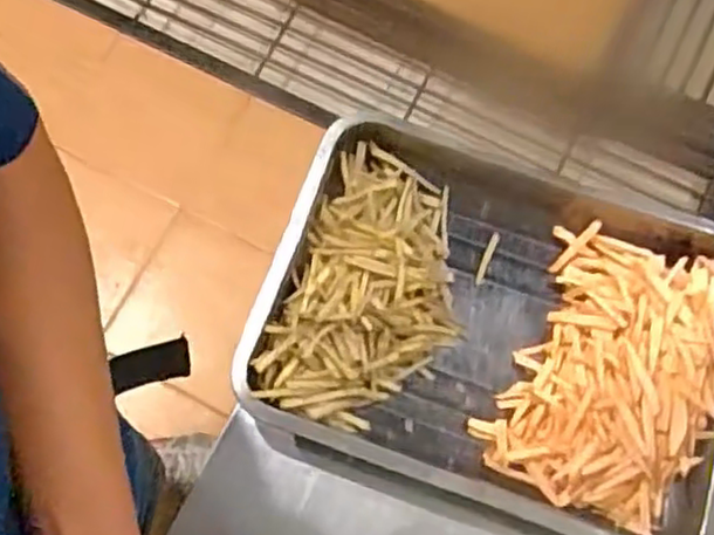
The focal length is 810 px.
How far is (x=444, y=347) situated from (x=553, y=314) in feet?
0.286

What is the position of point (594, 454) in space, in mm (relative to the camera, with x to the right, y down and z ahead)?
(165, 131, 576)

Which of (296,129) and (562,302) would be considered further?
(296,129)

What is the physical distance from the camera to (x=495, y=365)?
62.7cm

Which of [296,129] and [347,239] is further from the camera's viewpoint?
[296,129]

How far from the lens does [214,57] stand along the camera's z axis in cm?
161.0

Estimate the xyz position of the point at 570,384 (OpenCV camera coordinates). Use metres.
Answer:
(0.154, 0.085, 0.598)

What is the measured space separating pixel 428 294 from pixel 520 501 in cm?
16.5

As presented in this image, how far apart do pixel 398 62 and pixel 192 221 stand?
1.682ft

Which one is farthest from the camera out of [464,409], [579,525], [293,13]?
[293,13]

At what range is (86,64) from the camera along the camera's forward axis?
5.189ft

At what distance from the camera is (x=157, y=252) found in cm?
150.2

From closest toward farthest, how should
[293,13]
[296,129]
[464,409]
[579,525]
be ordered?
[579,525] → [464,409] → [296,129] → [293,13]

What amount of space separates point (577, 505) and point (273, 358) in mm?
237

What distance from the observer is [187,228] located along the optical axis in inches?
58.95

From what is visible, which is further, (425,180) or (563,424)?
(425,180)

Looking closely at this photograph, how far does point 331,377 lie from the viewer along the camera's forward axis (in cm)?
58.6

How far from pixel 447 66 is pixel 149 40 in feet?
1.933

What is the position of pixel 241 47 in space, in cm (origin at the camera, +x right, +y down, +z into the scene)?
(-23.3, -44.1, 164.3)

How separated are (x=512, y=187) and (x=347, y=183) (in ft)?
0.421

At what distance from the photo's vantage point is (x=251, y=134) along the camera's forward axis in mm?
1484

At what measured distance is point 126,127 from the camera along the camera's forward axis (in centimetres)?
156.2

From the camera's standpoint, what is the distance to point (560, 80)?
1.597m
